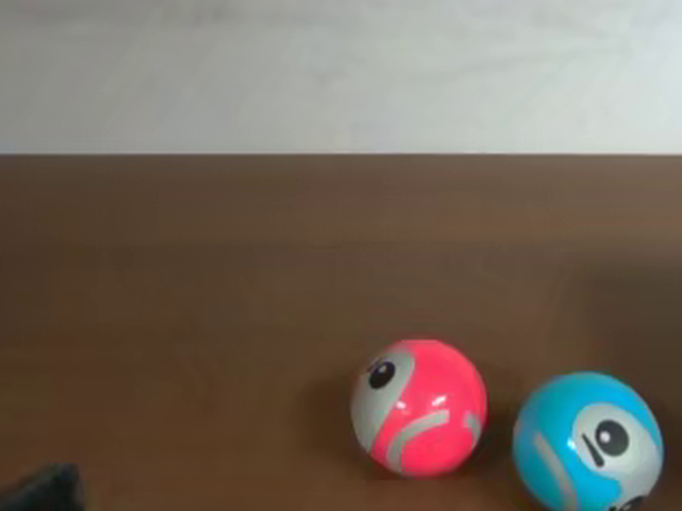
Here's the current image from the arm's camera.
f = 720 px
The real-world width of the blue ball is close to 5.7 centimetres.
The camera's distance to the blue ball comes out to 26.6 centimetres.
